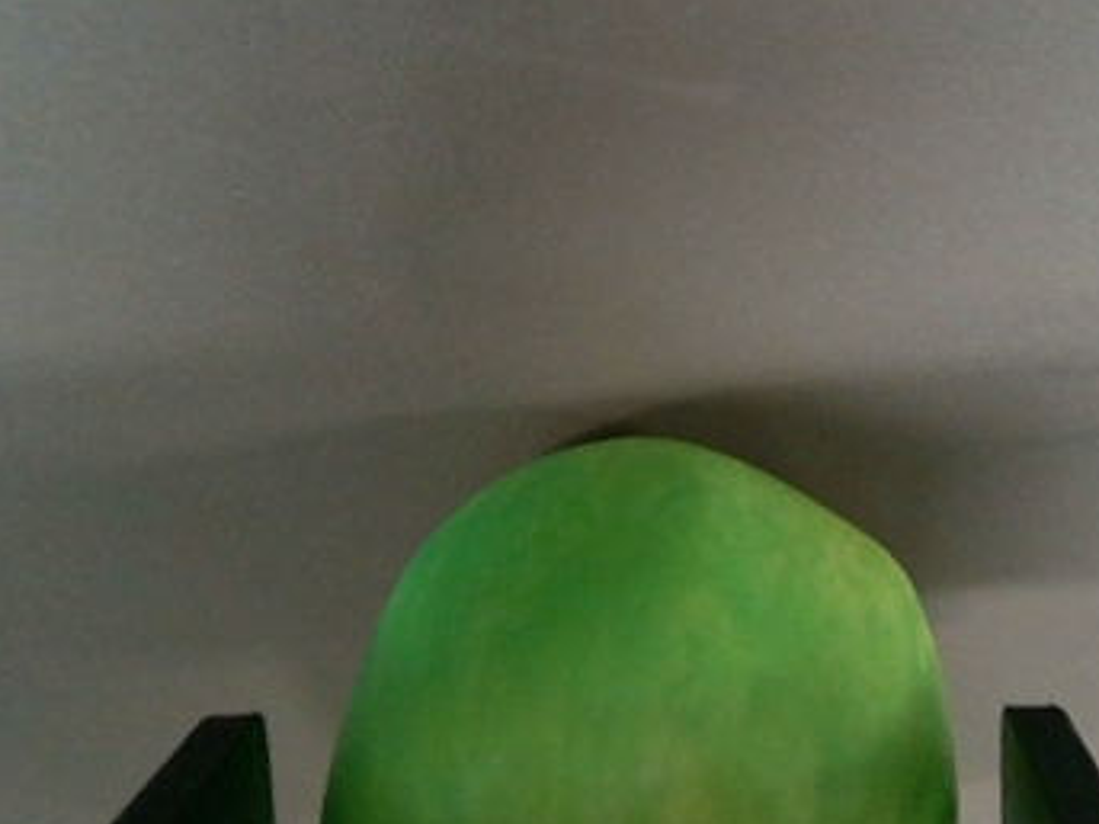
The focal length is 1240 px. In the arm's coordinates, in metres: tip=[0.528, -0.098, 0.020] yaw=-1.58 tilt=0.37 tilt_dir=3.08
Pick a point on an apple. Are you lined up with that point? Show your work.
Apple: pixel (642, 774)
Going straight down, the gripper lands at: (648, 602)
Error right in the image ≈ 0.004 m
Error up in the image ≈ 0.028 m (measured in the arm's xy plane; from this camera angle, the point appears below the landing spot)
Image right, in the arm's axes = (cos(yaw), sin(yaw)) = (cos(-1.58), sin(-1.58)) = (-0.009, -1.000)
Image up, in the arm's axes = (-sin(yaw), cos(yaw)) = (1.000, -0.009)
Move = error right × image right + error up × image up = 0.004 × (-0.009, -1.000) + 0.028 × (1.000, -0.009) = (0.028, -0.004) m
Target = tip + move = (0.528, -0.098) + (0.028, -0.004) = (0.556, -0.102) m
Length of the move = √(0.028² + (-0.004)²) = 0.028 m
Lined up (within 0.02 m)? 0.028 ≥ 0.02, so no
